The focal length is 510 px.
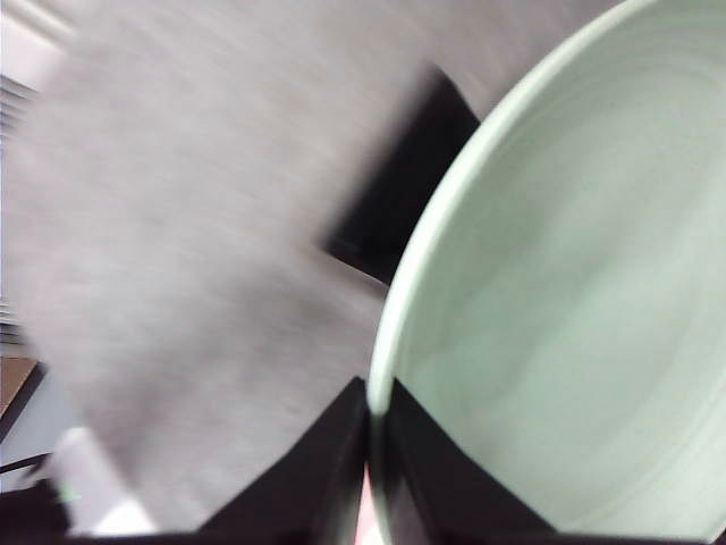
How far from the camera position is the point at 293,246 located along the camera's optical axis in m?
0.394

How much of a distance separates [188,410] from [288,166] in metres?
0.210

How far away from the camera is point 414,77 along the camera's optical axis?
376 mm

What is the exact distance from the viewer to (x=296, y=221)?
0.397m

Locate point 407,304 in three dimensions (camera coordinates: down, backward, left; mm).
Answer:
(7, -101, -7)

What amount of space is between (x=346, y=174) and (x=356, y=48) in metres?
0.103

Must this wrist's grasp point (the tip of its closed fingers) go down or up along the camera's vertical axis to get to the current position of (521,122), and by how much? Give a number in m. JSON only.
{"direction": "up", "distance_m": 0.062}

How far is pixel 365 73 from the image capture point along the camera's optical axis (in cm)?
39.5

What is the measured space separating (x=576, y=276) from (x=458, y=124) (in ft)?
0.592

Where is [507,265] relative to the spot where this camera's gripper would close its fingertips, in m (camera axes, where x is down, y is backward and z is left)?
(-0.031, -0.016, -0.036)

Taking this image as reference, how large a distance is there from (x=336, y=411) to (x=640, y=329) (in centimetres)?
11.2

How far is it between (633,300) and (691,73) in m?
0.066

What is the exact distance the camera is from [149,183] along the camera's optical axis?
474mm

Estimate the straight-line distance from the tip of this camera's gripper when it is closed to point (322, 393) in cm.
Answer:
24.7

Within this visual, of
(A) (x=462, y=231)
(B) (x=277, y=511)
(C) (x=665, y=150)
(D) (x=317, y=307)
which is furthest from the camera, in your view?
(D) (x=317, y=307)

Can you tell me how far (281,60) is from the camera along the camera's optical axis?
43.3 centimetres

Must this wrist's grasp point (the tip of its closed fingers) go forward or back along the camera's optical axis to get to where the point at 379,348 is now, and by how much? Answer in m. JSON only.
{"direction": "back", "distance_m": 0.021}

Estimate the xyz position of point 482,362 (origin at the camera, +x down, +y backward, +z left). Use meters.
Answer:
(0.026, -0.143, -0.031)

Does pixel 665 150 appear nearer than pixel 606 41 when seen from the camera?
No

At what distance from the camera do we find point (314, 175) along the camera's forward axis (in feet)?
1.306

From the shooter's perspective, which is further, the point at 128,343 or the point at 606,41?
the point at 128,343

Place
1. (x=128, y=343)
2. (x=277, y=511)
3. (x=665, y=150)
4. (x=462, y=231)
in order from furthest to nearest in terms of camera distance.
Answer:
(x=128, y=343) → (x=665, y=150) → (x=462, y=231) → (x=277, y=511)

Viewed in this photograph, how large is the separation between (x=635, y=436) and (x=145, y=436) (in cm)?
37.8

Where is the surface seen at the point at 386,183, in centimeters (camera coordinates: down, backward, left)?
(-4.9, -28.3, -0.8)

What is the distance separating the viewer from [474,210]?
4.93 inches

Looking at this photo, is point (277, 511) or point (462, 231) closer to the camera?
point (277, 511)

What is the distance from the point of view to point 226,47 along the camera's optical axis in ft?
1.520
